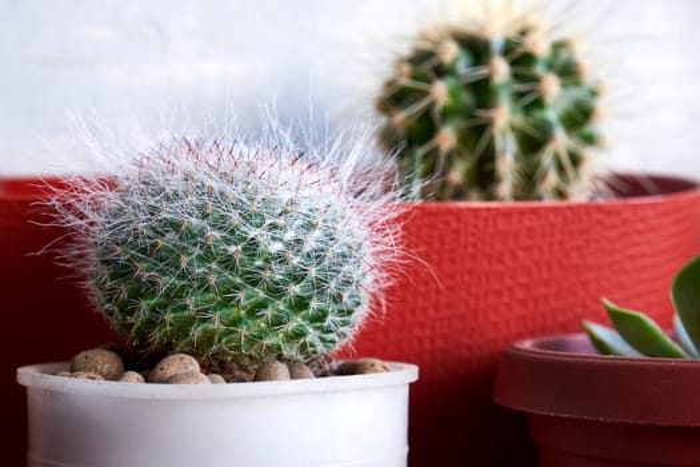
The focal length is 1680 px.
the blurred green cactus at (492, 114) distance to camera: 0.462 metres
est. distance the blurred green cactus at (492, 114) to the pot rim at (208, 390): 0.175 metres
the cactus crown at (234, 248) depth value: 0.326 metres
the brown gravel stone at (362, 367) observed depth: 0.348 metres
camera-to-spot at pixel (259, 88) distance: 0.556 metres
